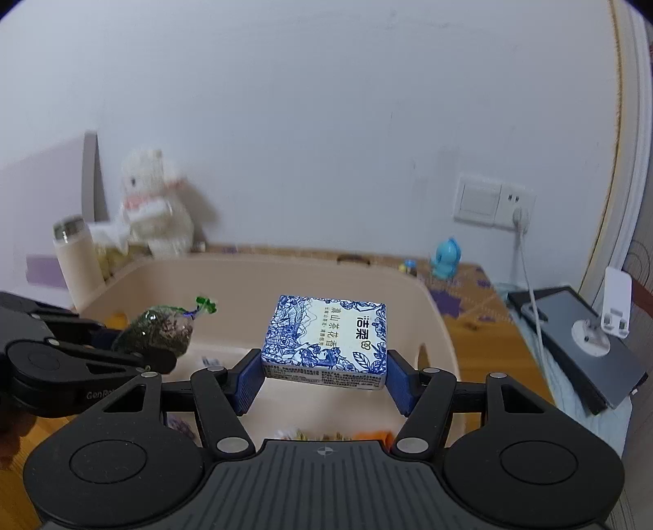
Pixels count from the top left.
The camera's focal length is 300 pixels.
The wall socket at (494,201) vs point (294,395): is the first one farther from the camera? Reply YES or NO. YES
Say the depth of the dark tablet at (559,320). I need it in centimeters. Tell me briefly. Relative to the camera, the dark tablet at (559,320) sits at a depth of 46.0 centimeters.
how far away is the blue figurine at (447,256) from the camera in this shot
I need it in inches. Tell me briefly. Measured from the camera, the blue figurine at (447,256) is 19.5 inches away.
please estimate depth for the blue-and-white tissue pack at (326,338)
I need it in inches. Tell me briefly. From the viewpoint of this photo, the blue-and-white tissue pack at (326,338) is 5.4 inches away.
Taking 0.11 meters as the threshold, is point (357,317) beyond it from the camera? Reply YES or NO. YES
